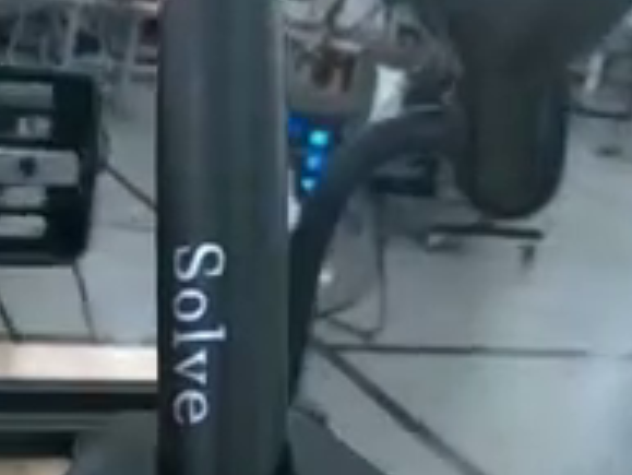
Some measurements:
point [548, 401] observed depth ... 335.1 centimeters
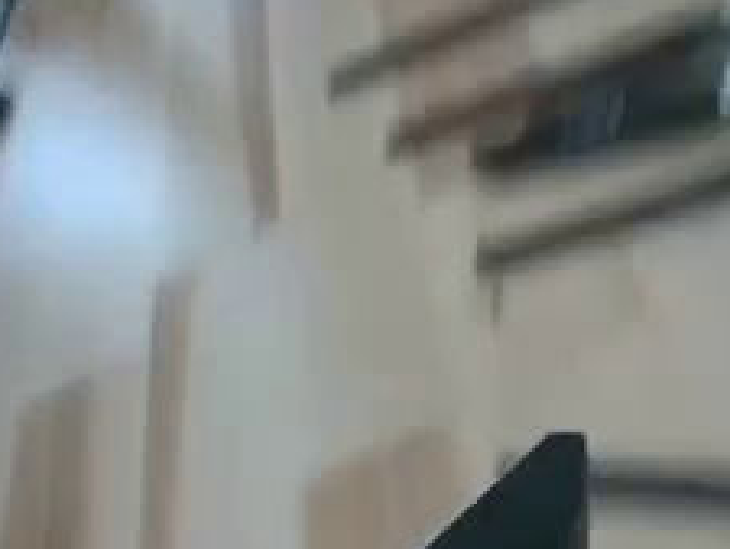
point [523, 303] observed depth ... 25.4 centimeters
